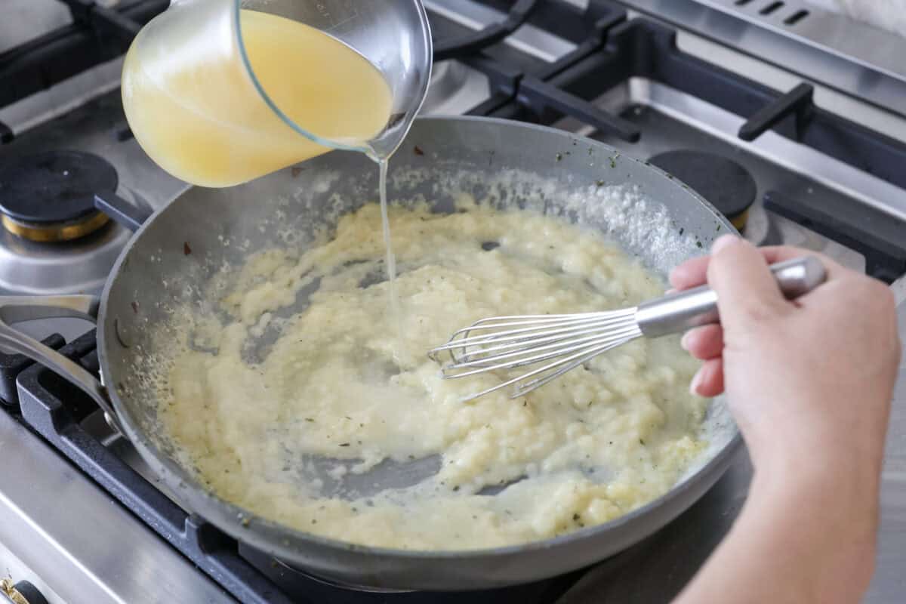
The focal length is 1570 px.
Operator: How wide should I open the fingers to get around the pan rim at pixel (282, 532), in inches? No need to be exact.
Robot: 10 inches
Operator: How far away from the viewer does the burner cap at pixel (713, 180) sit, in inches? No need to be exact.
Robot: 36 inches
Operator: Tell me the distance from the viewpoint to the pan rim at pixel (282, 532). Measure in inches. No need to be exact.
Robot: 26 inches
